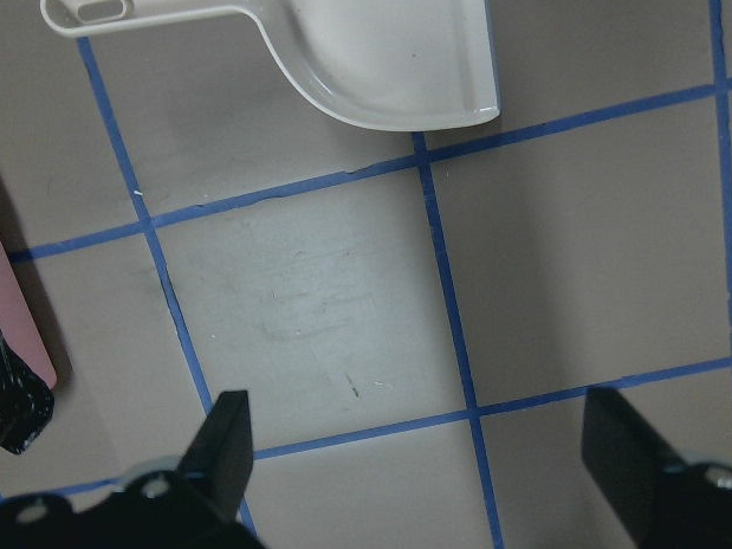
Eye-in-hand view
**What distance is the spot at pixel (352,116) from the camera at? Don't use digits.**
Four hundred twenty millimetres.

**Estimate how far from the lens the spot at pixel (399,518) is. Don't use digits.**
Five hundred two millimetres.

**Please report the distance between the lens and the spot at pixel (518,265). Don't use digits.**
Four hundred sixty-two millimetres.

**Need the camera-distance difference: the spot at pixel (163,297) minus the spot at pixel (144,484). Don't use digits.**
Three hundred seventy-eight millimetres.

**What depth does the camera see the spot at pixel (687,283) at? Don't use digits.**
Four hundred sixty millimetres.

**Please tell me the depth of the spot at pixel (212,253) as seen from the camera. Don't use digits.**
Four hundred sixty-seven millimetres.

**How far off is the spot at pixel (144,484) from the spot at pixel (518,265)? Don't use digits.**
Four hundred five millimetres.

